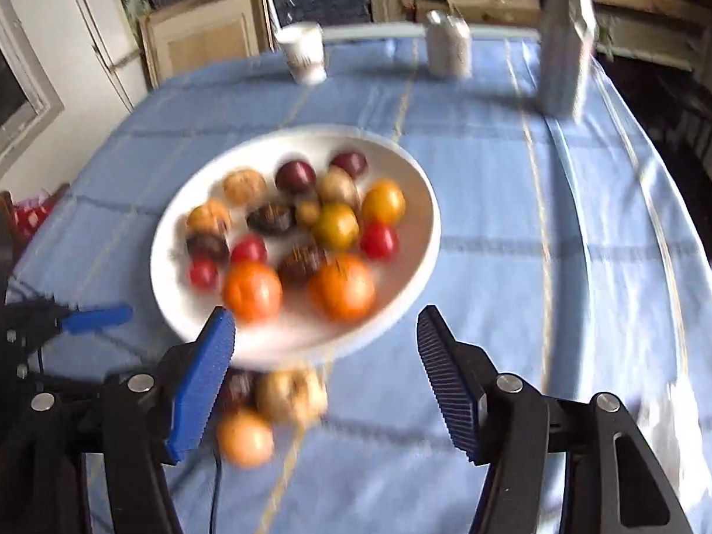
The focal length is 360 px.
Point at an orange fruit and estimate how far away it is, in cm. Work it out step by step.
Location: (252, 293)
Edge pixels: (222, 292), (282, 292)
Span in the image = 282 − 222 = 60 px
True span ≈ 4.3 cm
Distance = focal length × true span ÷ span in the image = 360 × 4.3 ÷ 60 = 25.8 cm
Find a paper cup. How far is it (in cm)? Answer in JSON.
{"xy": [301, 40], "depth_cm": 49.5}
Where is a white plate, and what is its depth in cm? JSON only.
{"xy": [297, 338], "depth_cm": 25.5}
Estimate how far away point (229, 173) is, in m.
0.352
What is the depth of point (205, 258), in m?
0.297
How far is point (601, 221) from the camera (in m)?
0.269
